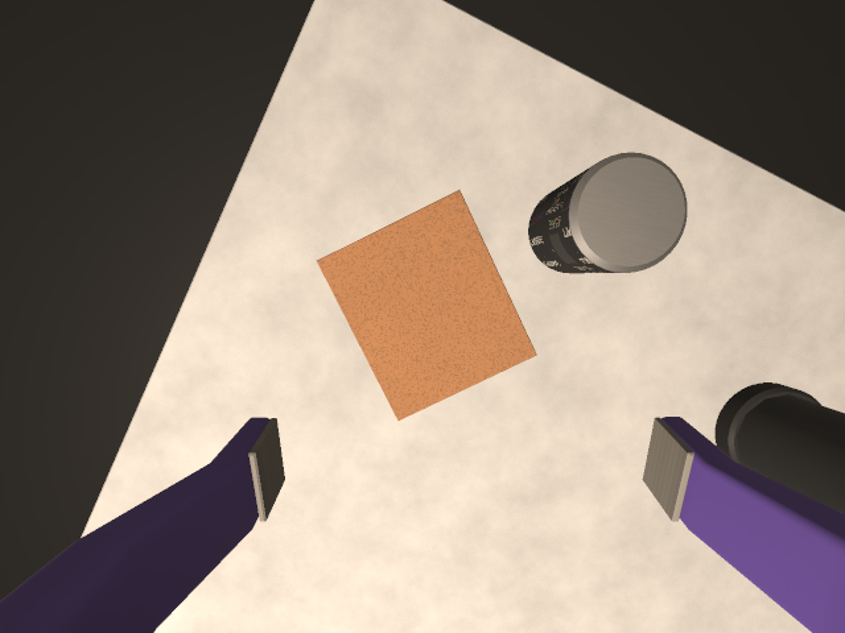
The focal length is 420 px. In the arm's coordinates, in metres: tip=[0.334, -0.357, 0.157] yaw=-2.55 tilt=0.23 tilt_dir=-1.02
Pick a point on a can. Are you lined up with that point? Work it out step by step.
Can: pixel (610, 218)
Where the gripper would land: (435, 330)
Error right in the image ≈ 0.105 m
Error up in the image ≈ 0.081 m
Image right, in the arm's axes = (cos(yaw), sin(yaw)) = (cos(-2.55), sin(-2.55)) = (-0.830, -0.558)
Image up, in the arm's axes = (-sin(yaw), cos(yaw)) = (0.558, -0.830)
Move = error right × image right + error up × image up = 0.105 × (-0.830, -0.558) + 0.081 × (0.558, -0.830) = (-0.042, -0.126) m
Target = tip + move = (0.334, -0.357) + (-0.042, -0.126) = (0.292, -0.483) m
Length of the move = √((-0.042)² + (-0.126)²) = 0.133 m
Lined up (within 0.02 m)? 0.133 ≥ 0.02, so no
